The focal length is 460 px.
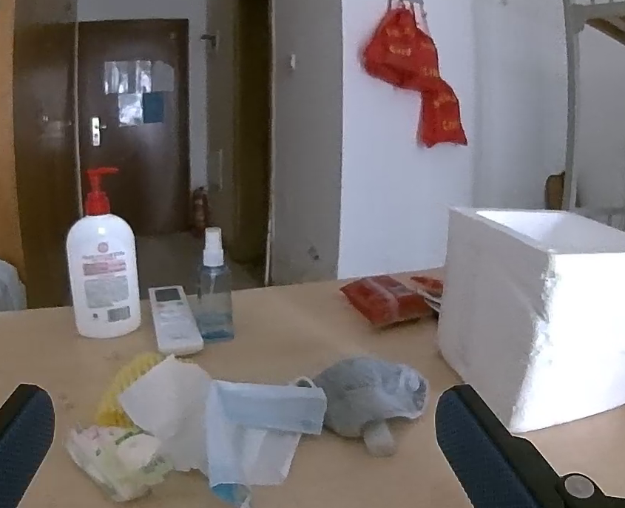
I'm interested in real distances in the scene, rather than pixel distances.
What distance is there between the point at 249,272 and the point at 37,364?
8.616 feet

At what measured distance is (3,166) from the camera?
1361 millimetres

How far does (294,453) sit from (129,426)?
129 millimetres

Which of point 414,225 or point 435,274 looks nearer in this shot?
point 435,274

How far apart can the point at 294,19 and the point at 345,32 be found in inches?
21.10

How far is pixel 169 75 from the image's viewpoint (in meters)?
3.774

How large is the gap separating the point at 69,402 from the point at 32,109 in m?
1.837

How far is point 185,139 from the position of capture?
3.982 m

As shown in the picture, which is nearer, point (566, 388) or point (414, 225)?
point (566, 388)

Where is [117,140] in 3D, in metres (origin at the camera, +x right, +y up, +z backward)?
(-1.726, 1.028, -3.727)

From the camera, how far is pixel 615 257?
31.2 centimetres

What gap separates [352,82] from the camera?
173.7 cm

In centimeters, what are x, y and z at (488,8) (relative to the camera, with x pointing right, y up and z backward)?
(92.5, 120.7, -192.5)

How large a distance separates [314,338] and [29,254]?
1.546 m

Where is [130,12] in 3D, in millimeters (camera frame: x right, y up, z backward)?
(-1577, 2221, -3476)

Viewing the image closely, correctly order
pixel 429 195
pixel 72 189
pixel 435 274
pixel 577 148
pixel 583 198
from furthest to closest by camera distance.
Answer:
1. pixel 72 189
2. pixel 583 198
3. pixel 429 195
4. pixel 577 148
5. pixel 435 274

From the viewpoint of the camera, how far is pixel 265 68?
2.590 meters

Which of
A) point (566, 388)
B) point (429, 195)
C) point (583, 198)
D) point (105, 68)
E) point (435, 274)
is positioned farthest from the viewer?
point (105, 68)

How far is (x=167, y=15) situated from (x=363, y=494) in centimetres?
429.8

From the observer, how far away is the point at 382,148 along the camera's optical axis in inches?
73.35

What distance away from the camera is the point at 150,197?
397.4 centimetres

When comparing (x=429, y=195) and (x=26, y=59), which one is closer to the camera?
(x=26, y=59)

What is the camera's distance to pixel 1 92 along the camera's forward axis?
1292mm
